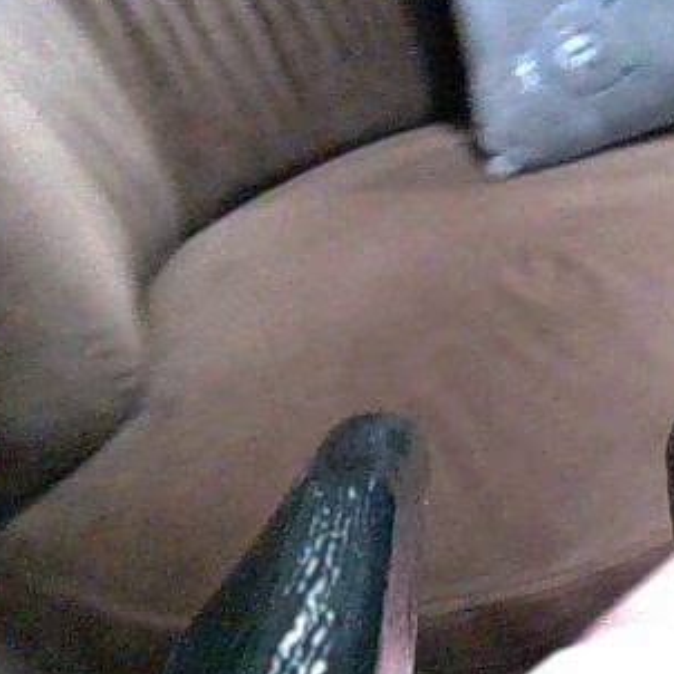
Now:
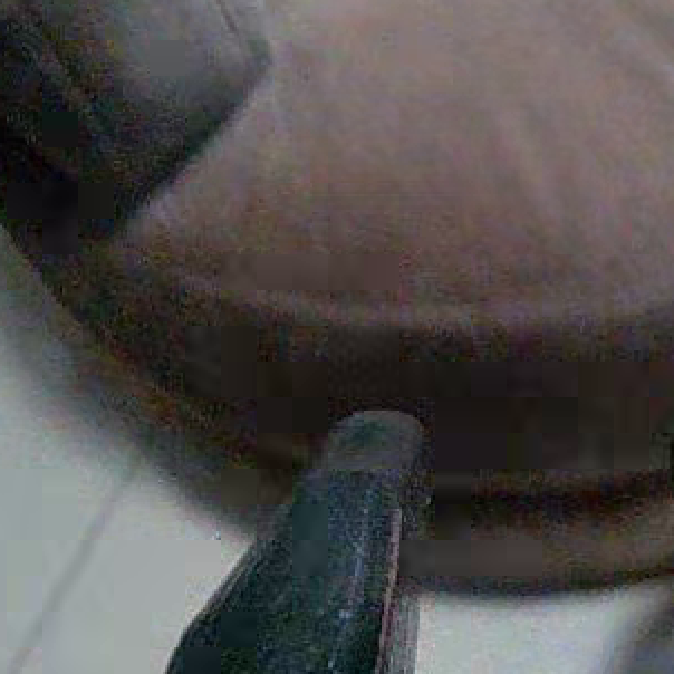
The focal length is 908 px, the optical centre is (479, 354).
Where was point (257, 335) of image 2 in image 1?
[92, 626]
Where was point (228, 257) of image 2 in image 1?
[75, 563]
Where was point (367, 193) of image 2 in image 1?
[184, 520]
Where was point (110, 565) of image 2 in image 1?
out of view
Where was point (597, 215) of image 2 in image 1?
hidden
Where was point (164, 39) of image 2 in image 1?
[44, 399]
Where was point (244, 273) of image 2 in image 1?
[85, 576]
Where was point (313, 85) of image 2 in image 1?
[165, 429]
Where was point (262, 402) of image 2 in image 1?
out of view
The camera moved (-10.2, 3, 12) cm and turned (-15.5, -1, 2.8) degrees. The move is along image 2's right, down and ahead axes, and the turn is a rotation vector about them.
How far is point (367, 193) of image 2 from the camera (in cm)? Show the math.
In image 1: (184, 520)
Lens distortion: small
Without the rotation = (184, 520) rotated by (15.5, 1, -2.8) degrees = (208, 286)
Disparity in x = 208 - 367 = -159 px
Pixels from centre = 208 - 479 = -271 px
Depth = (focal length * move right - pixels from centre * move ahead) / disparity = (908 * (-10.2) - (-271) * 12) / (-159) = (-9261.6 - (-3252)) / (-159) = -6009.6 / (-159) = 37.8 cm
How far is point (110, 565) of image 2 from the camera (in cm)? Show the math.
In image 1: out of view, so can't triangulate
Estimated depth: about 69.9 cm
